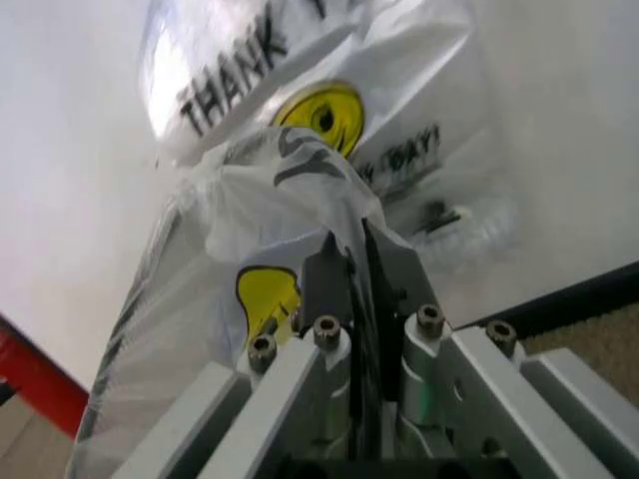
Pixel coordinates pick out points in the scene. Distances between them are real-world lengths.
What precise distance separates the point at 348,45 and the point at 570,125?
0.258 meters

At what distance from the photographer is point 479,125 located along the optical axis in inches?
11.81

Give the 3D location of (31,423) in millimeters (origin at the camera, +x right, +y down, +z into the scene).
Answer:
(-1527, 730, 1716)

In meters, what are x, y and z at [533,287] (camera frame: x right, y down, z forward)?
(0.305, 0.049, 0.452)

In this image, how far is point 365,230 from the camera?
4.73 inches

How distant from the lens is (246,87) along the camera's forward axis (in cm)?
32.2

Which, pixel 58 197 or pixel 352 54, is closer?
pixel 352 54

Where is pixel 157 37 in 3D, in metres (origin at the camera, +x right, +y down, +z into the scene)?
(-0.168, -0.161, 0.339)

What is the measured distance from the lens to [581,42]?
1.033 ft

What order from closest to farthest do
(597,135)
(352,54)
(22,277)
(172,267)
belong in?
(172,267) < (352,54) < (597,135) < (22,277)

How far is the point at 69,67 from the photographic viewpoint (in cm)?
40.8

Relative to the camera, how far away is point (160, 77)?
1.133ft

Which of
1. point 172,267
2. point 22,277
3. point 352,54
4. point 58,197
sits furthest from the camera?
point 22,277

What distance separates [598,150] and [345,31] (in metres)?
0.303

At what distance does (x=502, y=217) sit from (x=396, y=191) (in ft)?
0.354

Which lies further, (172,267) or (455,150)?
(455,150)

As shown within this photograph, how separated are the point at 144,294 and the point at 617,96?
461mm

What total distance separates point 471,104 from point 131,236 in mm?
506

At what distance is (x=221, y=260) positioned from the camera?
17.5cm

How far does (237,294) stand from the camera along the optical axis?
166mm

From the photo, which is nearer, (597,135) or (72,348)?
(597,135)

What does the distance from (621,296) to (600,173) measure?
6.08 inches

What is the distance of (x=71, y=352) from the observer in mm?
707
